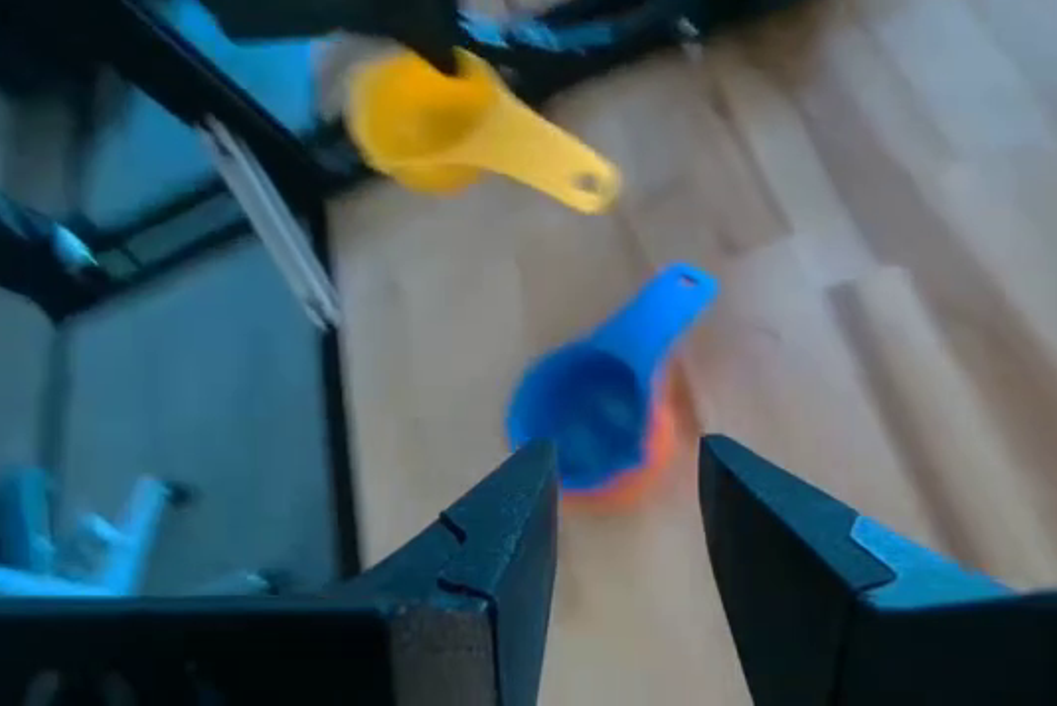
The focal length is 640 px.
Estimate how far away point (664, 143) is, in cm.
43.7
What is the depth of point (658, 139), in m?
0.439
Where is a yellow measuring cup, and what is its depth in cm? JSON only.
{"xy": [441, 125], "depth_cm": 32.3}
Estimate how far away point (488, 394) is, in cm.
41.5
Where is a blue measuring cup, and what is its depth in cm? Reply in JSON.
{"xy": [587, 388], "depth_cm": 34.5}
